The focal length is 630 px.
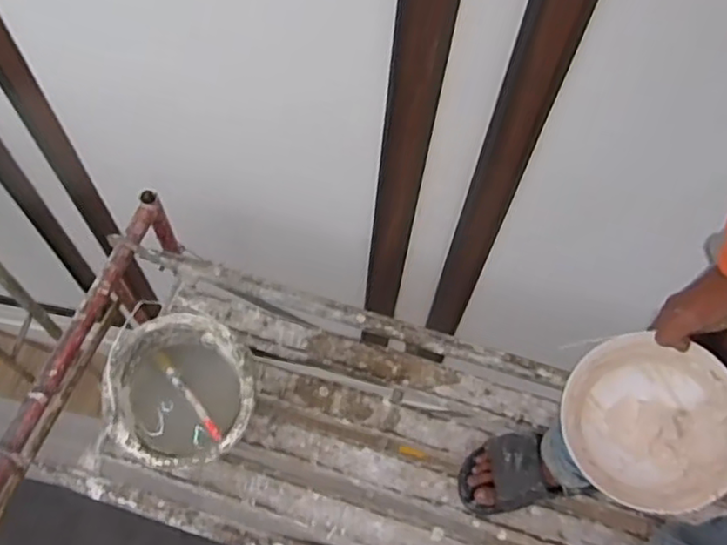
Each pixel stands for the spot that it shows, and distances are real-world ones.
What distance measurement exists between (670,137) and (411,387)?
2.113 ft

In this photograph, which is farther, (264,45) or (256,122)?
(256,122)

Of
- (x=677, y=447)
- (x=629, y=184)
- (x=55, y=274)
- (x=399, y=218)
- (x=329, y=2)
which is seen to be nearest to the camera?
(x=677, y=447)

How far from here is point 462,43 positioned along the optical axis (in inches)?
40.30

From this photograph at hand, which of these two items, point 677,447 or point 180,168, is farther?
point 180,168

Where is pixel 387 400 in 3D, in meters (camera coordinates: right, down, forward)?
(0.046, 0.251, 1.237)

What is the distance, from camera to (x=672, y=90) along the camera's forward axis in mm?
1023

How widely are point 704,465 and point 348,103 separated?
80.7cm

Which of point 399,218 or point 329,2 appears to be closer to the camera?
point 329,2

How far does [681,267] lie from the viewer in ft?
3.80

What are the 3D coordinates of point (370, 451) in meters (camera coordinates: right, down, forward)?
(0.013, 0.340, 1.192)

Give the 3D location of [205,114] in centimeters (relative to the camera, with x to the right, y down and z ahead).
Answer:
(-31.5, -31.3, 123.9)

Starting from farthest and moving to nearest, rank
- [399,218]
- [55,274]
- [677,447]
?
[55,274] > [399,218] > [677,447]

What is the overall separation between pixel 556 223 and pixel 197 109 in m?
0.73

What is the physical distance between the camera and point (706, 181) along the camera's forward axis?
1.09 m

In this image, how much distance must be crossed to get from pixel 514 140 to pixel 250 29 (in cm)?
50.3

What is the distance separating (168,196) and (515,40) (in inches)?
33.40

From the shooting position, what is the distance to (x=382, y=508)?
114.3cm

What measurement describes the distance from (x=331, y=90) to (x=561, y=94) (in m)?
0.40

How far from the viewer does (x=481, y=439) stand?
1.20m

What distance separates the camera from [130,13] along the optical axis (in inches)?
42.09

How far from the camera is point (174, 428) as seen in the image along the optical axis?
1198 mm

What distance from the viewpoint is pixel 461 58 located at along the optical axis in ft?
3.42
